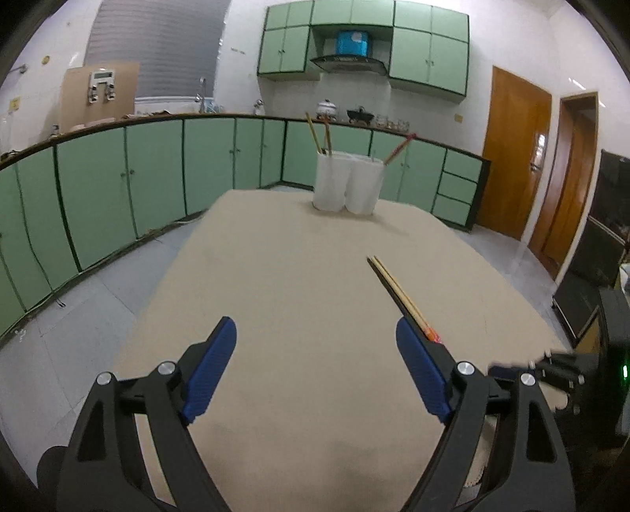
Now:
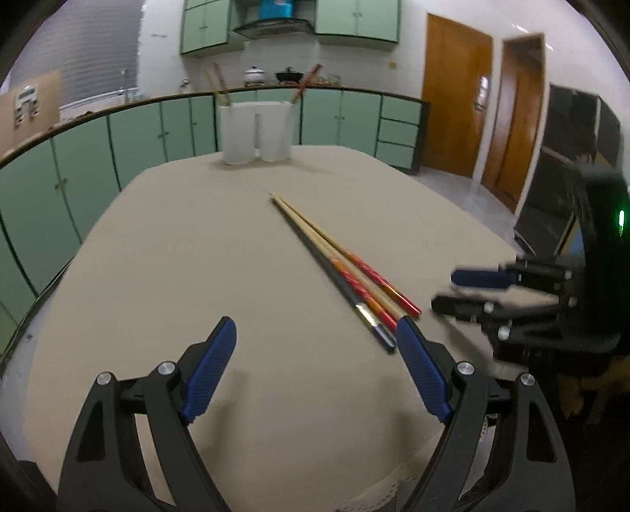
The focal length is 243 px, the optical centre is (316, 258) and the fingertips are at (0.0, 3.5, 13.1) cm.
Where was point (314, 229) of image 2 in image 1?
[406, 297]
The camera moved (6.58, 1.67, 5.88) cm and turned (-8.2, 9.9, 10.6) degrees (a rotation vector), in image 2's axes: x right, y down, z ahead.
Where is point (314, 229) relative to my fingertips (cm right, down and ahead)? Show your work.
Match in image 1: (406, 297)
Lens distortion: too large to triangulate
Depth by eye ≈ 25.4 cm
Right of the camera = (x − centre x) × depth / focal length = (314 − 316) × 25.4 / 243 = -0.2 cm
Down from the camera = (y − centre y) × depth / focal length = (229 − 258) × 25.4 / 243 = -3.0 cm
Offset = (right, down, depth) − fingertips = (-0.2, -3.0, 25.4) − (0.0, 3.5, 13.1) = (-0.2, -6.5, 12.3) cm
Between the fingers? no
